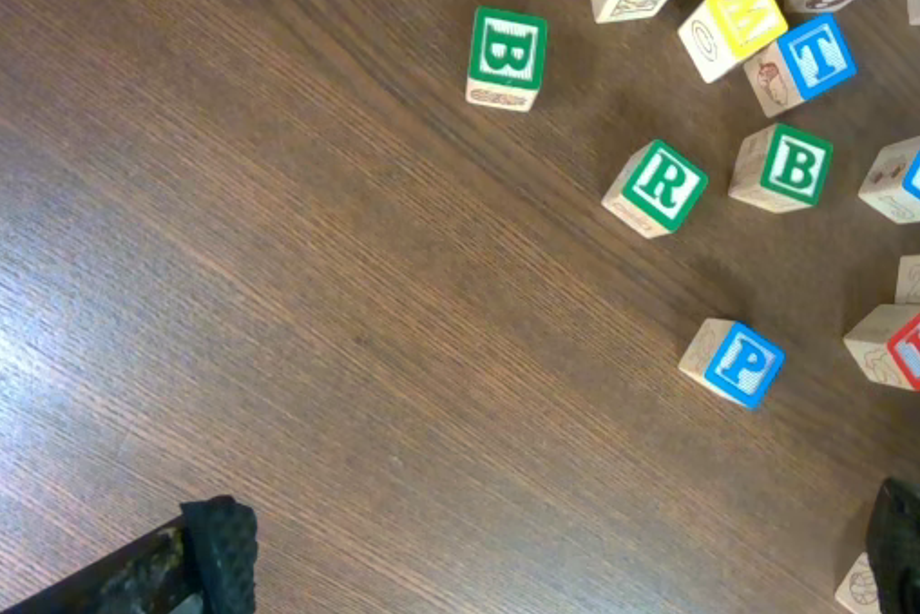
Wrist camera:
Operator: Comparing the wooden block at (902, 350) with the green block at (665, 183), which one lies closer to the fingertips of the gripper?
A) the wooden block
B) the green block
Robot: B) the green block
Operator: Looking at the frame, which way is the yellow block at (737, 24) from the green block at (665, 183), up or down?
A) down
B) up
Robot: B) up
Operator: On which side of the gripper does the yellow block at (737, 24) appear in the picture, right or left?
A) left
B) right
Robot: B) right
